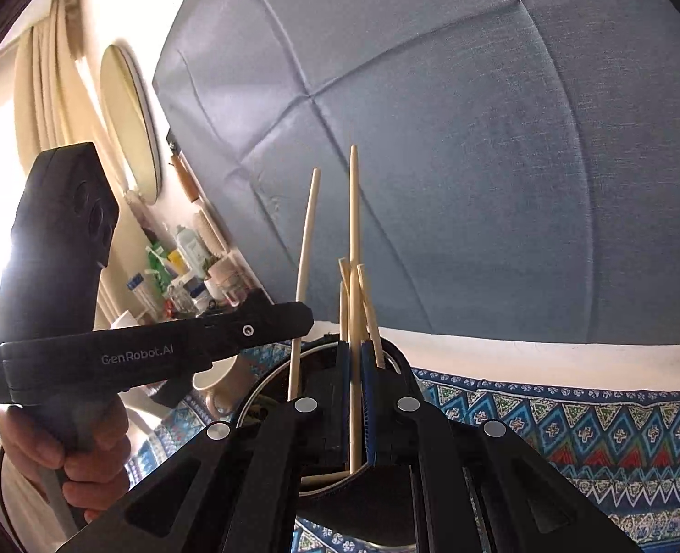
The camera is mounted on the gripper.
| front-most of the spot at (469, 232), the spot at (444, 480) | the spot at (444, 480) |
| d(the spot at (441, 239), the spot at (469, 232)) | 1.2 inches |
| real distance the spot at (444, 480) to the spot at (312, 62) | 11.7 inches |
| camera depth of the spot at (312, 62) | 8.2 inches |
